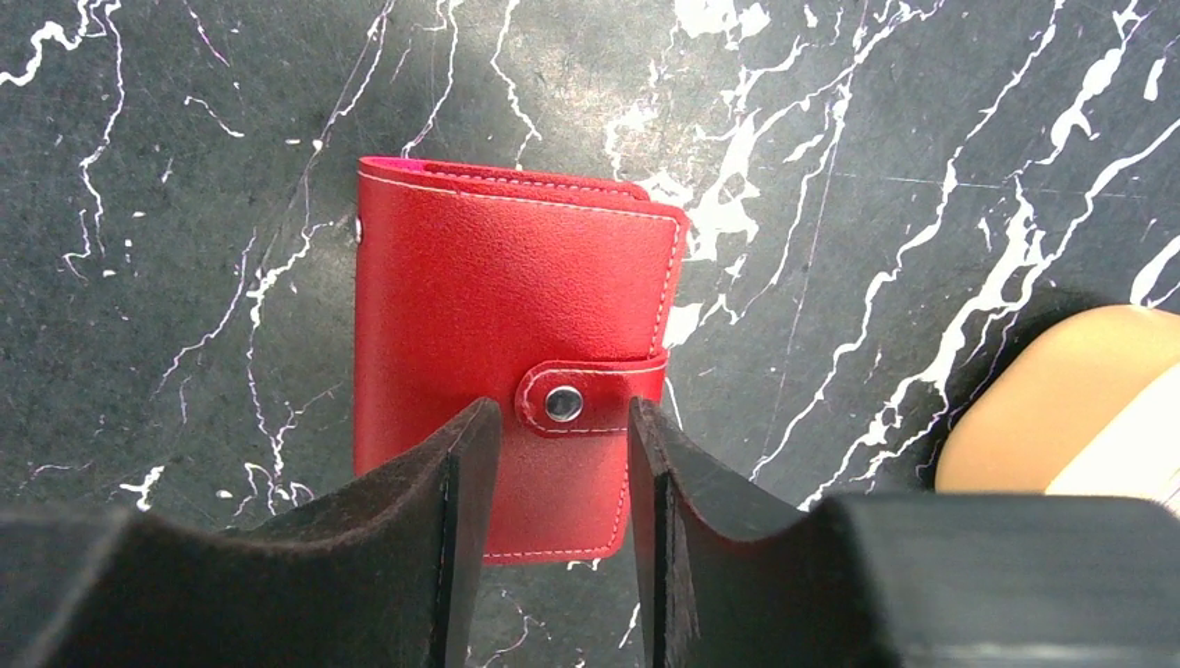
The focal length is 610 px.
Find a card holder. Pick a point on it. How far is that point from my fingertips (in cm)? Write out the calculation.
Where the fingertips would meet: at (559, 411), depth ~ 14.9 cm
Card holder: at (518, 263), depth ~ 13.3 cm
Forward = object depth - fingertip depth = 13.3 - 14.9 = -1.6 cm
Right of the fingertips ~ -0.8 cm
Down from the fingertips ~ -3.4 cm
Straight-line distance = sqrt(forward**2 + right**2 + down**2) = sqrt((-1.6)**2 + (-0.8)**2 + (-3.4)**2) = 3.8 cm
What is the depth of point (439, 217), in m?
0.126
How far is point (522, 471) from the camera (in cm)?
15.2
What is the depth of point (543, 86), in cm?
14.7
